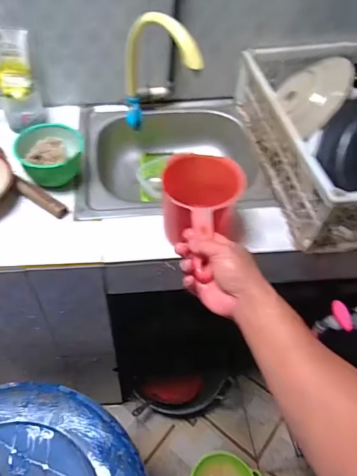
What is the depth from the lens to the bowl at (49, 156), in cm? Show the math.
Edge pixels: (13, 152), (83, 152)
Physical span across the line of sight ≈ 14.7 cm
Apparent span = 83 − 13 = 70 px
Focal length ≈ 370 px
Depth = focal length × physical span / apparent span = 370 × 14.7 / 70 = 77.7 cm
